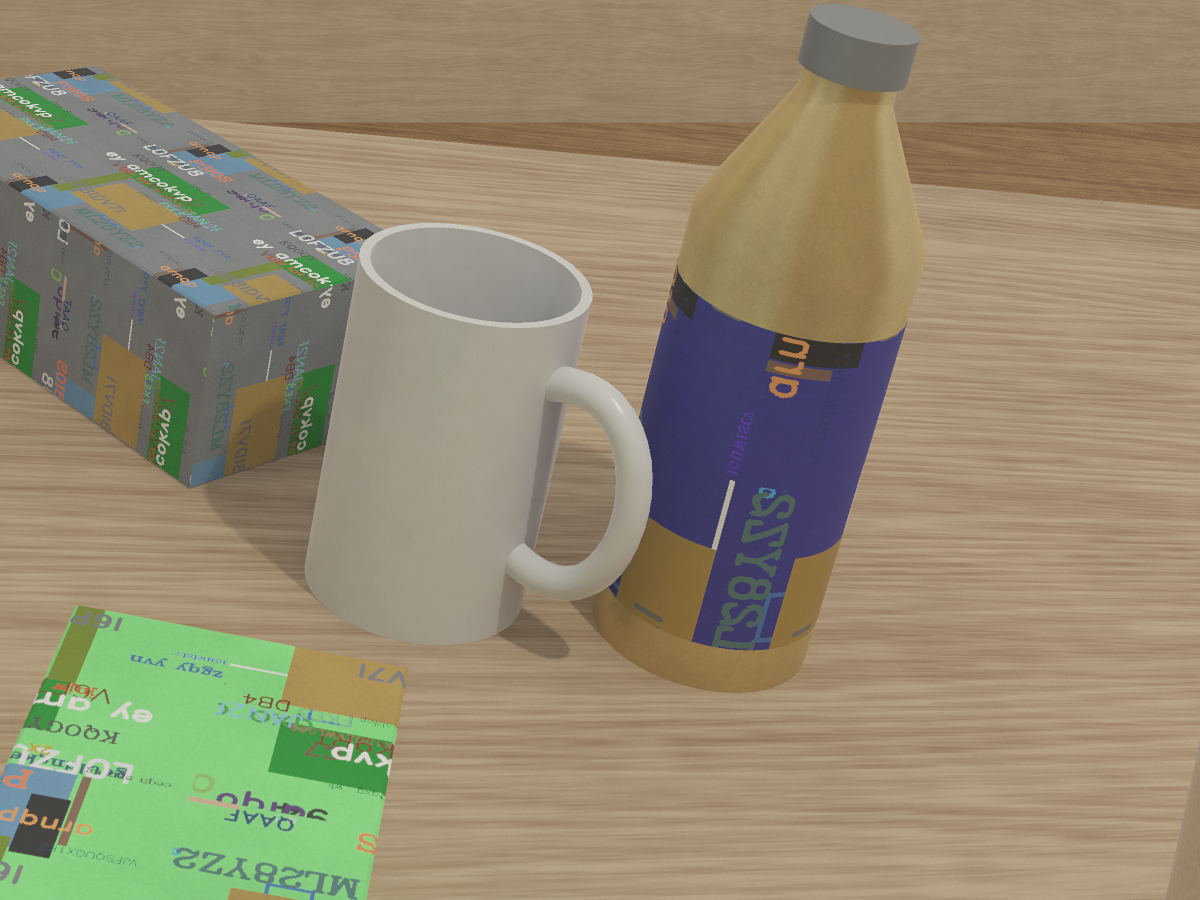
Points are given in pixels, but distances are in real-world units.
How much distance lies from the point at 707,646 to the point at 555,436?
2.95 inches

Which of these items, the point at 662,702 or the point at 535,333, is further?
the point at 662,702

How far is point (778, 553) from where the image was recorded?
0.64 m

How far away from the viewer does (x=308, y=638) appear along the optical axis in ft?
2.09

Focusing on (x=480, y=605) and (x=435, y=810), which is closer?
(x=435, y=810)

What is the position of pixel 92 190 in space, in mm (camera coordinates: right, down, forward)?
(-162, -83, 724)

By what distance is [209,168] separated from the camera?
76.0cm

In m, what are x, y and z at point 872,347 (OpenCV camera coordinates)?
(0.074, -0.028, 0.613)

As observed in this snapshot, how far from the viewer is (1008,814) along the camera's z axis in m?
0.63

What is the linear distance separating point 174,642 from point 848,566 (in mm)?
297

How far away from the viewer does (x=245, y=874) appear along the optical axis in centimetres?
43.6

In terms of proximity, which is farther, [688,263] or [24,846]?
[688,263]

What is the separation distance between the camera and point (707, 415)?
62.1 cm

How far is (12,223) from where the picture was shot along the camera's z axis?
72.0cm

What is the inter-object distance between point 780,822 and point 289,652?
0.544 feet

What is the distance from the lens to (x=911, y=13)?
147.10 inches

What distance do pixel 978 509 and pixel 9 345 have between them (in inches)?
13.13
